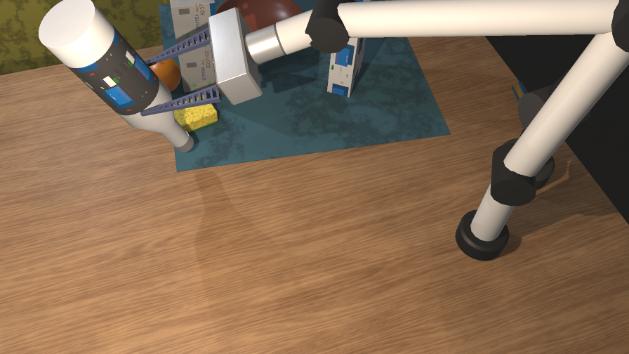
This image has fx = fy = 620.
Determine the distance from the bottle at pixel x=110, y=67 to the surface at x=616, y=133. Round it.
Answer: Approx. 70 in.
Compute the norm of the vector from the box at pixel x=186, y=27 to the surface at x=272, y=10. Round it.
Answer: Approx. 11 in.
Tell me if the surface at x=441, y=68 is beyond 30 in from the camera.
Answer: Yep.
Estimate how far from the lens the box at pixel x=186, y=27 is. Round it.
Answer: Approx. 39 in.
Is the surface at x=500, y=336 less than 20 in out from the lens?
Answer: Nope.
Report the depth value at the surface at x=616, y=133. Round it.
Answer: Approx. 80 in.
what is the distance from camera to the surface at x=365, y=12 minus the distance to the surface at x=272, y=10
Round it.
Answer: Approx. -19 in.
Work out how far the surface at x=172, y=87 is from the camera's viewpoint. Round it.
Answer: Approx. 43 in.
